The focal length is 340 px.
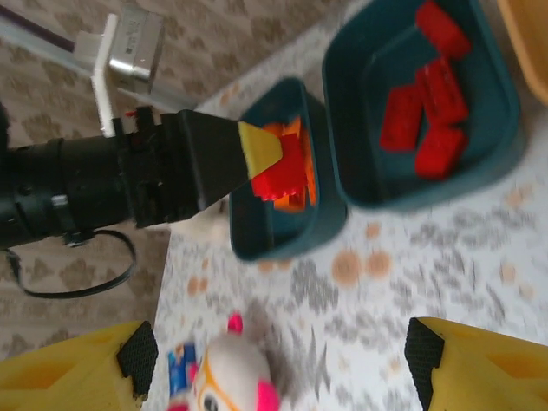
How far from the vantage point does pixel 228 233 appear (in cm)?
56.8

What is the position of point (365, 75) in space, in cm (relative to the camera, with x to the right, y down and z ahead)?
(11.8, -16.7, 43.3)

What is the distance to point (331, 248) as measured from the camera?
41.2 cm

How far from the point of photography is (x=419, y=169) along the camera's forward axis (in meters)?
0.328

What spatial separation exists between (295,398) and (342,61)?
16.21 inches

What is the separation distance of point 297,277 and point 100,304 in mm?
514

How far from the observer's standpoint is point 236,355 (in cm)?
39.8

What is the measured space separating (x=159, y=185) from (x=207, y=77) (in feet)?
2.242

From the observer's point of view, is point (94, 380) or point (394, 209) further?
point (394, 209)

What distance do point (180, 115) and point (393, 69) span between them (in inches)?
12.10

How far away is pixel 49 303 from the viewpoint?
0.671m

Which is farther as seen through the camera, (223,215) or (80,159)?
(223,215)

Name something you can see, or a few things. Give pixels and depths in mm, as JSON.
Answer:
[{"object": "held red brick", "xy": [279, 176], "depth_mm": 236}]

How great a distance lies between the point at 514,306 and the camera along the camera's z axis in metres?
0.259

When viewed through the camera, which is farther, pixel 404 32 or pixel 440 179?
pixel 404 32

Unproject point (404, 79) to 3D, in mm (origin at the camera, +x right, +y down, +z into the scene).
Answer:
(151, -146, 388)

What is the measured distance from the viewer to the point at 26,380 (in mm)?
66

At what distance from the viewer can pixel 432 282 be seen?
1.020ft
